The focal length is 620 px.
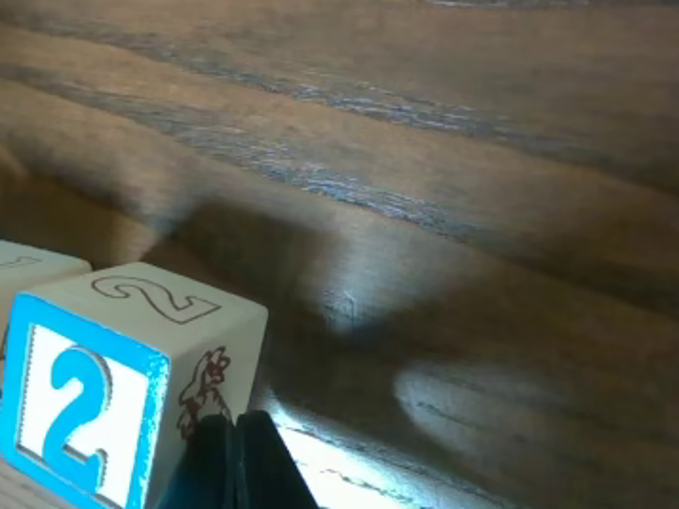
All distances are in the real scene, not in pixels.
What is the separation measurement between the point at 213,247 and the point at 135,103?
3.1cm

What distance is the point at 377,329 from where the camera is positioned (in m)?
0.100

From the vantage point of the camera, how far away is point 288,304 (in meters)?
0.105

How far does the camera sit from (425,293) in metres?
0.097

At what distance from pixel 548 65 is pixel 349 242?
37 mm

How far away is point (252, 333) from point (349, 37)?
49 millimetres

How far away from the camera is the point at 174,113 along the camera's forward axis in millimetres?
107

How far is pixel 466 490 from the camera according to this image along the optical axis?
0.099m

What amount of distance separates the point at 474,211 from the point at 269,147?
0.034 meters

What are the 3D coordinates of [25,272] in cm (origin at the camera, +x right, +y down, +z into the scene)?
(-5.6, 0.3, 10.2)

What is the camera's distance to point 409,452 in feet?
0.332

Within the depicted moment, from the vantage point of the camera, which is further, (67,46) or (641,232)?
(67,46)

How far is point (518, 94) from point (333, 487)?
0.068 metres

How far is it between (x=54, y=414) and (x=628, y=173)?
0.084m

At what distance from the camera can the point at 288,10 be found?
3.83 inches

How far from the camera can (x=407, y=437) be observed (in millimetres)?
101

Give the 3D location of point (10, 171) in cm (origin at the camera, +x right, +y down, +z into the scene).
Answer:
(-7.0, -1.8, 12.2)

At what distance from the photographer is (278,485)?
73 mm

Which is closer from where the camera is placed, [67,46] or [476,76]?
[476,76]

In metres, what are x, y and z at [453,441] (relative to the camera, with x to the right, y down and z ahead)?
(0.017, 0.028, 0.099)

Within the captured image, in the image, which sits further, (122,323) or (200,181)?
(200,181)
